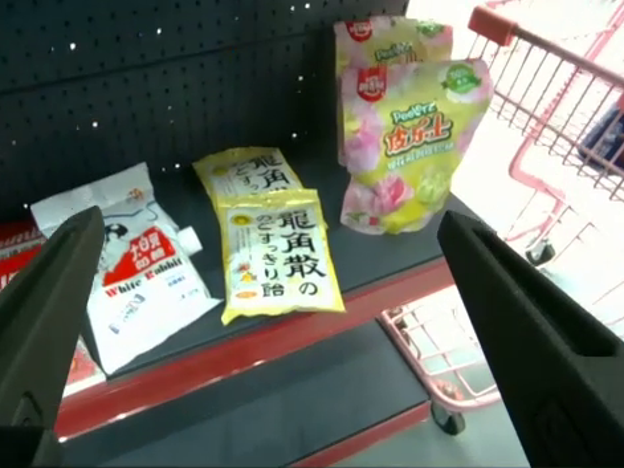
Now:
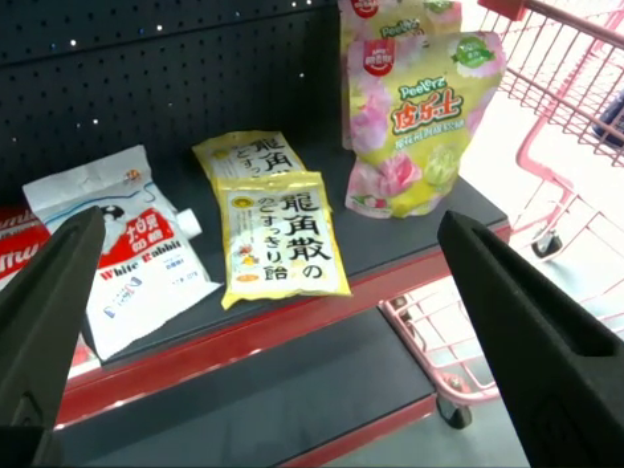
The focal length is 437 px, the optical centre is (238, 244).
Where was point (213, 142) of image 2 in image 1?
[213, 159]
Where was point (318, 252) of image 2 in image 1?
[314, 269]
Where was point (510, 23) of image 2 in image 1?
[499, 48]
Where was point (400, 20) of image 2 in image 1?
[394, 43]
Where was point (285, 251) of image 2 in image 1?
[282, 268]
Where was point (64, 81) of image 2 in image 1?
[70, 104]
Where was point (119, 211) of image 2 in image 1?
[123, 229]
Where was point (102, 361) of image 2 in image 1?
[107, 375]
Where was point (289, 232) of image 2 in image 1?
[286, 249]
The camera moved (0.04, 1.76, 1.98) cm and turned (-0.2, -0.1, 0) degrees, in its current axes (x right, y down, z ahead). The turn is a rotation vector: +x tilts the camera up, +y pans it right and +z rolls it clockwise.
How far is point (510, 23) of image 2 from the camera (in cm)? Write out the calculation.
Match in image 1: (499, 48)
Lens distortion: small
Without the rotation = (499, 48) rotated by (0.2, 0.1, 0) degrees = (500, 46)
Shift in y = 46 - 23 = 23 px
Pixels from centre = 46 - 244 = -198 px
Depth = (focal length * move down - pixels from centre * move ahead) / shift = (437 * 1.76 - (-198) * 1.98) / 23 = (769.12 - (-392.04)) / 23 = 1161.16 / 23 = 50.5 cm
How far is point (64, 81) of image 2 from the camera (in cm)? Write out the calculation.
Match in image 1: (70, 104)
Lens distortion: small
Without the rotation = (70, 104) rotated by (0.2, 0.1, 0) degrees = (71, 102)
Shift in y = 102 - 81 = 21 px
Pixels from centre = 102 - 244 = -142 px
Depth = (focal length * move down - pixels from centre * move ahead) / shift = (437 * 1.76 - (-142) * 1.98) / 21 = (769.12 - (-281.16)) / 21 = 1050.28 / 21 = 50.0 cm
